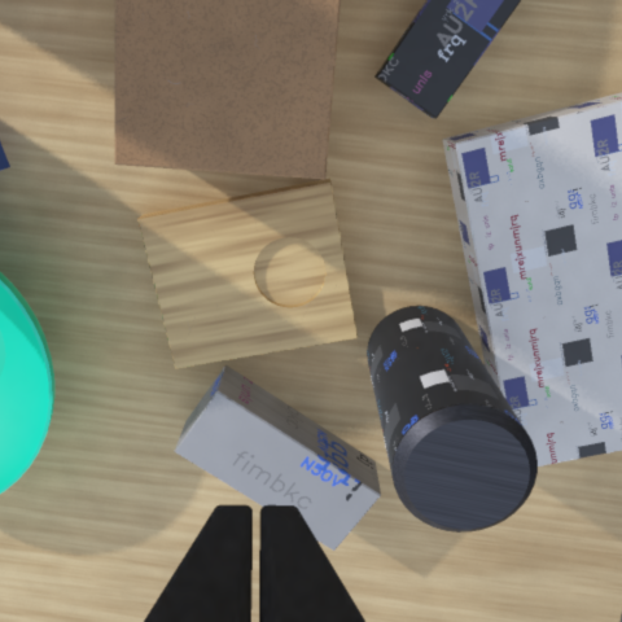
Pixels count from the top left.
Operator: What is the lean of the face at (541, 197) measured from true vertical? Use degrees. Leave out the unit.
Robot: 90
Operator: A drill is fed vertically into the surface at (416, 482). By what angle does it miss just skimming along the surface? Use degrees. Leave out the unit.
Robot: 90
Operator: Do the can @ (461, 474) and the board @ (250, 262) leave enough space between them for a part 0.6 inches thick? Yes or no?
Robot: No.
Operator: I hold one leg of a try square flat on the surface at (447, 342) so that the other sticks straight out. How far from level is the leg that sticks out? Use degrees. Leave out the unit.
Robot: 0
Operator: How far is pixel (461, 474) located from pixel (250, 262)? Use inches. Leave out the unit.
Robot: 6.2
